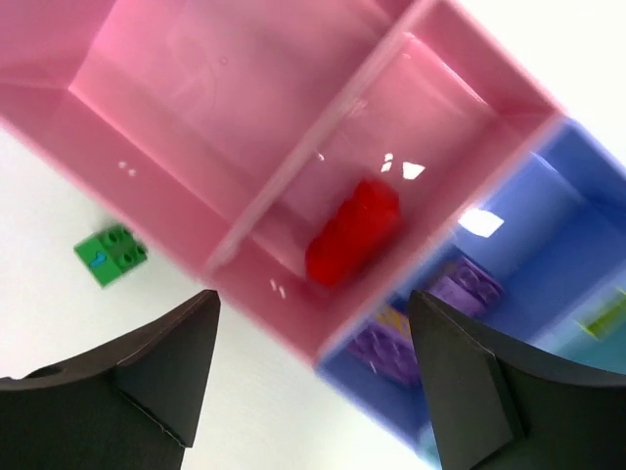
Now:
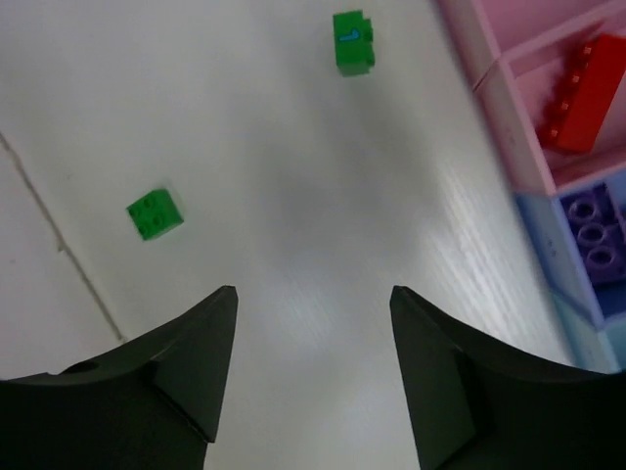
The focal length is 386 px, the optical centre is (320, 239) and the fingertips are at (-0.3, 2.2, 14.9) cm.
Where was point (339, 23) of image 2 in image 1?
[84, 251]
